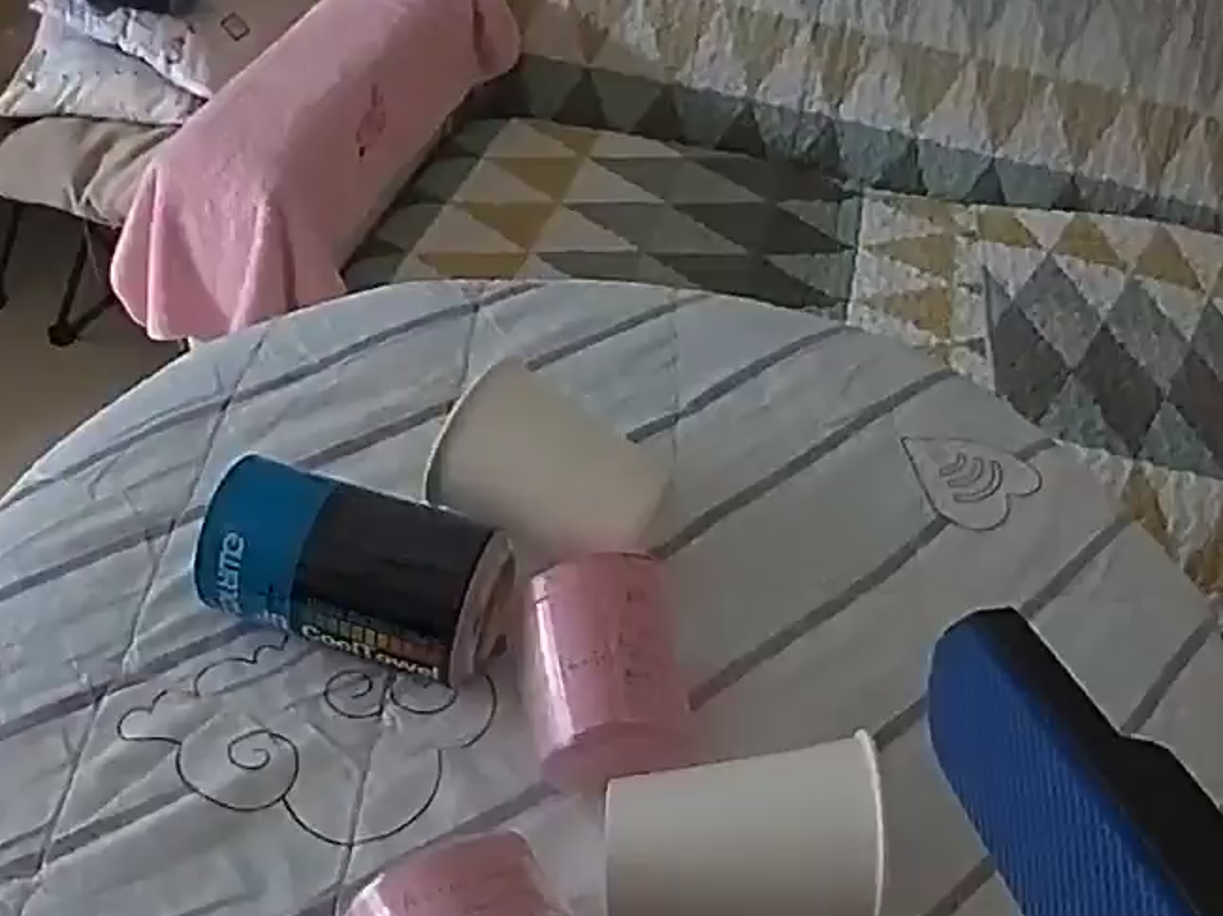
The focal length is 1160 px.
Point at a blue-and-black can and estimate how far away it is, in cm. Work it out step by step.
Pixel: (390, 580)
Edge pixels: (204, 522), (506, 617)
Span in the image = √((506 − 204)² + (617 − 522)²) = 317 px
Real span ≈ 11.8 cm
Distance = focal length × real span / span in the image = 1160 × 11.8 / 317 = 43.2 cm
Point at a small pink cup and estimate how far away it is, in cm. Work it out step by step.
Pixel: (610, 698)
Edge pixels: (529, 690), (674, 657)
Span in the image = √((674 − 529)² + (690 − 657)²) = 149 px
Real span ≈ 5.1 cm
Distance = focal length × real span / span in the image = 1160 × 5.1 / 149 = 39.7 cm
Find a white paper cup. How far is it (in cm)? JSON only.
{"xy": [766, 843], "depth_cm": 30.9}
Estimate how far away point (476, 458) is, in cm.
45.8
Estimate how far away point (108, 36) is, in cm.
146.1
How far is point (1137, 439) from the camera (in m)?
0.95
